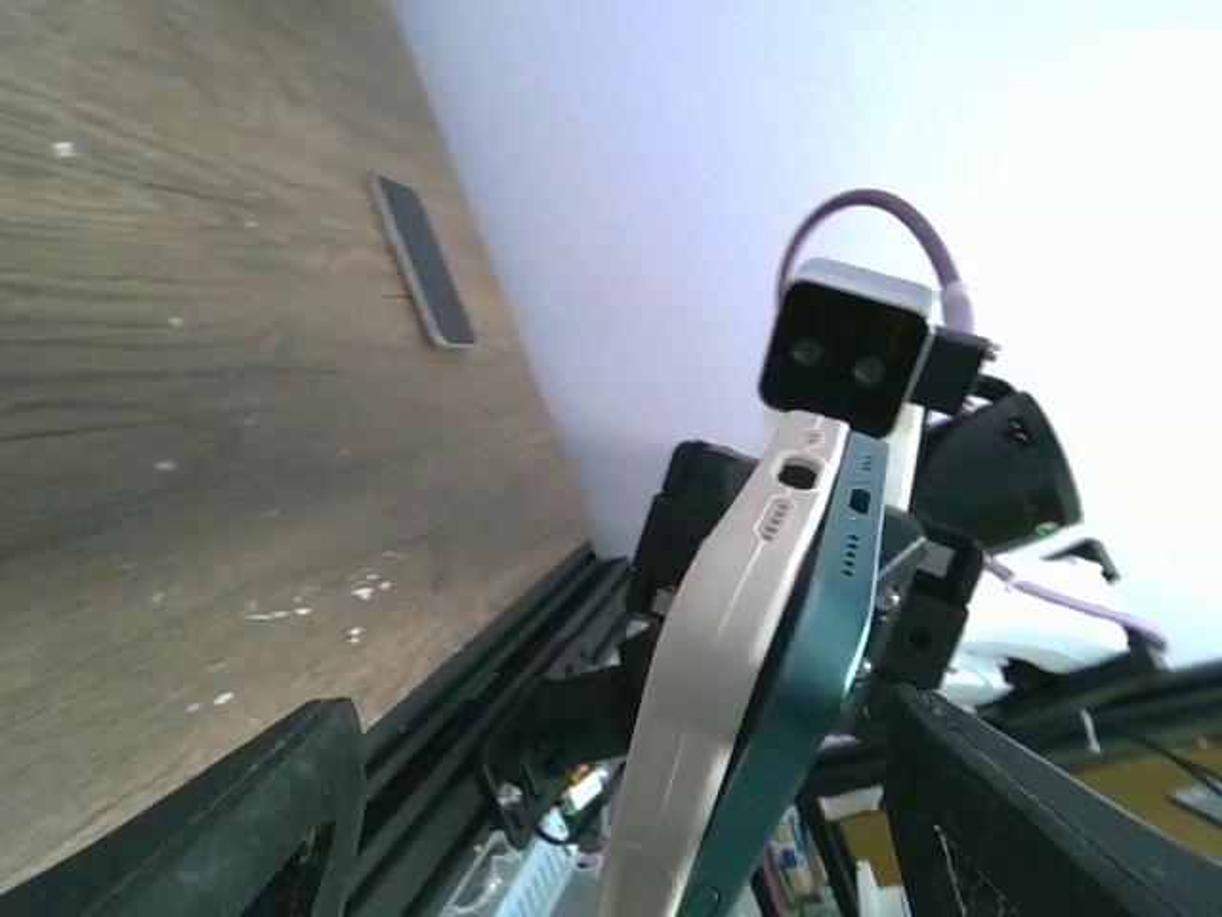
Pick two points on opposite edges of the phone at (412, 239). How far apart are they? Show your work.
Real size ≈ 14.7 cm
Edge pixels: (387, 178), (456, 346)
Size in the image = √((456 - 387)² + (346 - 178)²) = 182 px
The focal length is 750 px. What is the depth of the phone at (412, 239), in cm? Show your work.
Distance from the camera = focal length × real size / size in the image = 750 × 14.7 / 182 = 60.6 cm
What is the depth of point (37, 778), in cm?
24.3
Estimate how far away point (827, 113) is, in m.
0.722
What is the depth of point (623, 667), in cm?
51.9
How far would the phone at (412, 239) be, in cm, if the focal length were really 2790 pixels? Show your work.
Distance from the camera = focal length × real size / size in the image = 2790 × 14.7 / 182 = 225.3 cm
